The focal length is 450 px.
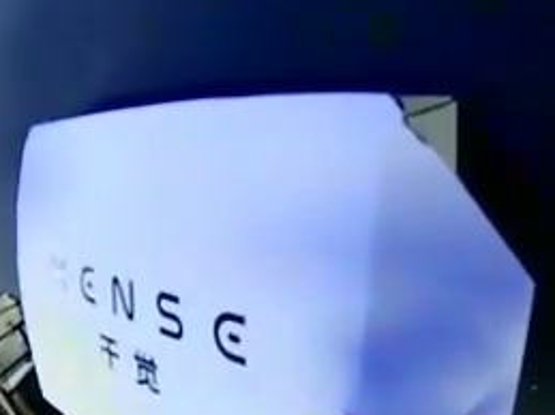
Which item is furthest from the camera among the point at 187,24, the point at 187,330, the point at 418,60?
the point at 187,24

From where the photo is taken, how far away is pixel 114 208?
0.536ft

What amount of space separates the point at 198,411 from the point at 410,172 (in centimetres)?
11.3

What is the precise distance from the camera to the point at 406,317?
0.104 meters

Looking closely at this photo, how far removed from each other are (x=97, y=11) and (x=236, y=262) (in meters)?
0.166

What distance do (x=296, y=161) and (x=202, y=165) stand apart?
3.4 centimetres

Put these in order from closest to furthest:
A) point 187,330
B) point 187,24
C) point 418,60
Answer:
point 418,60 < point 187,330 < point 187,24

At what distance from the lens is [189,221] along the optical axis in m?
0.139

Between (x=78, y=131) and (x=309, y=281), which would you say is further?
(x=78, y=131)

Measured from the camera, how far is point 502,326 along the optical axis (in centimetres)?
9.2

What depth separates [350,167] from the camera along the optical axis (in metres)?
0.106

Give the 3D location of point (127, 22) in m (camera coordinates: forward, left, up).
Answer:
(0.195, 0.076, 0.088)

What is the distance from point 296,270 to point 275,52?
79 millimetres

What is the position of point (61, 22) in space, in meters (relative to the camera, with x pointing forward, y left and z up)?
(0.233, 0.137, 0.110)

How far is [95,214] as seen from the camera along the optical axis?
6.79 inches

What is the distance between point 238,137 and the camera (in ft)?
0.407

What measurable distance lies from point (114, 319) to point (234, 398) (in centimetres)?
6.4

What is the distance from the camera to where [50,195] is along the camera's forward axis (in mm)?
198

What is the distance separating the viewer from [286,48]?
0.491 feet

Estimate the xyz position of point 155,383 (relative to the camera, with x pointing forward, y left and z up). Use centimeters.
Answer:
(16.1, 5.0, -6.5)

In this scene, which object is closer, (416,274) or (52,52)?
(416,274)

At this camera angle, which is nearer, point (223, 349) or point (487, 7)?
point (487, 7)

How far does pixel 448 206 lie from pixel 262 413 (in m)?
0.087
